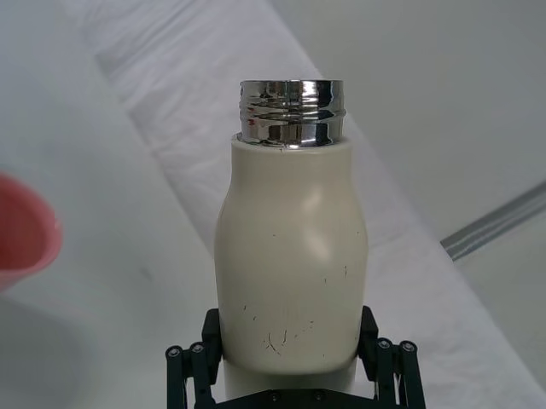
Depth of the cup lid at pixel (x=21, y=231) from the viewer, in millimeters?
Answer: 206 mm
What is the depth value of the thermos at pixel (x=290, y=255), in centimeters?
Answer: 12.6 cm
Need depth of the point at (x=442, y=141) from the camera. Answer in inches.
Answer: 28.1 in
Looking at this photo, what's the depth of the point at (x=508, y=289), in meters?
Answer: 0.688 m
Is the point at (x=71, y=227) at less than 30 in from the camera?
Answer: Yes
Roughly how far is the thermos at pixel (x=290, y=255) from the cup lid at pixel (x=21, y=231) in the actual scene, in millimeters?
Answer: 182 mm
